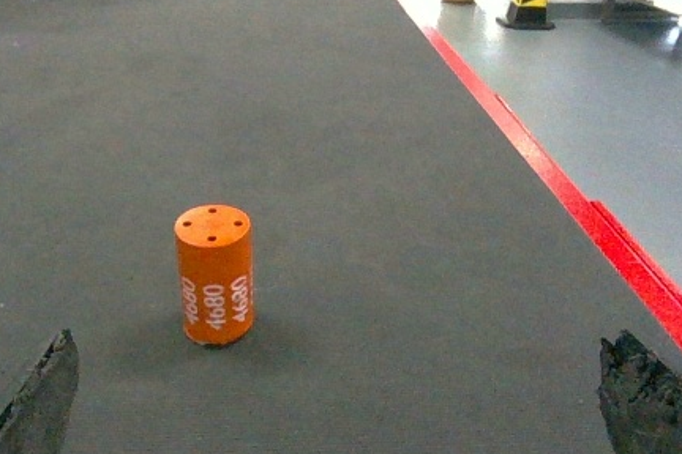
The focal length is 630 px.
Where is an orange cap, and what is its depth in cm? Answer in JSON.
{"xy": [213, 276], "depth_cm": 36.7}
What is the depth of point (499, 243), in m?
0.499
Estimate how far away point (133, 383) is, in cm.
36.8
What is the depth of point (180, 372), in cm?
37.5
